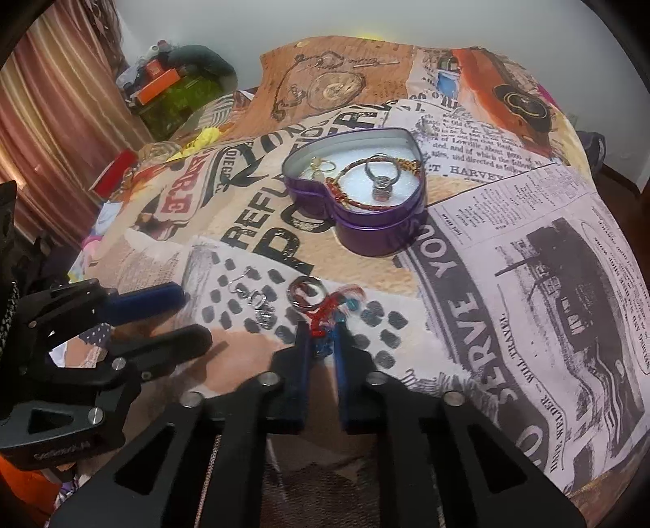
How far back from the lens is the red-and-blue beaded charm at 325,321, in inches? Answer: 5.0 in.
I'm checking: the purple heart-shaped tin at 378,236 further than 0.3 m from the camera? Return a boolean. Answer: false
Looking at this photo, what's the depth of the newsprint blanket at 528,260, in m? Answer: Looks like 0.112 m.
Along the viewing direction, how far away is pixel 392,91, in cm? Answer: Looks like 34.3 cm.
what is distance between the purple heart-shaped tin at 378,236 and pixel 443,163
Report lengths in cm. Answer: Best guess: 10.6 cm.
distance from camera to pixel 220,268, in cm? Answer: Somewhere near 15.7 cm.
